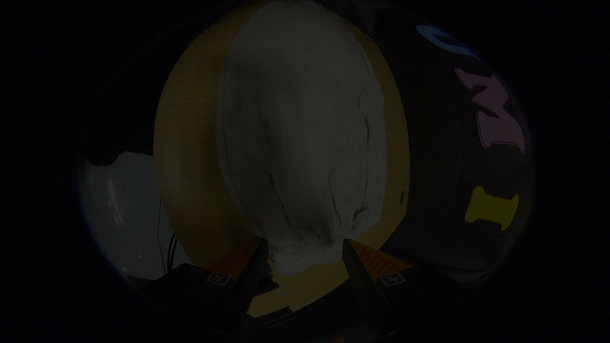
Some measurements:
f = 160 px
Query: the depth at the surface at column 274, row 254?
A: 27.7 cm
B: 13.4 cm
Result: B
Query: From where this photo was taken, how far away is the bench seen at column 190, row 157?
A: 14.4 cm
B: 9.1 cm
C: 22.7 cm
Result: B
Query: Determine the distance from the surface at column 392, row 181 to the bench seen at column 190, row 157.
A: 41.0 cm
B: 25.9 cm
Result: A
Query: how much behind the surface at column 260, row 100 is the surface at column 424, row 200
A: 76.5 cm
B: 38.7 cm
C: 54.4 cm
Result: B
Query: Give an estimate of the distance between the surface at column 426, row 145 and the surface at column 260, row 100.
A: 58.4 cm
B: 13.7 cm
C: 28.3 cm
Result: A
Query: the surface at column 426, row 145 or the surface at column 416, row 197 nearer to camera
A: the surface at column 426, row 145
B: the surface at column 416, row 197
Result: A
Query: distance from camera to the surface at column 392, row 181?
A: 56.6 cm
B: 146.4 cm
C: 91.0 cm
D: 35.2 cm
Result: D
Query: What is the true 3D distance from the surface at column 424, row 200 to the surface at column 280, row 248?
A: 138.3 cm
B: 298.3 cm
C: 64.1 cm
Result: C
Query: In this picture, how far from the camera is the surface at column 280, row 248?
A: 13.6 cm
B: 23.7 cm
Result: A
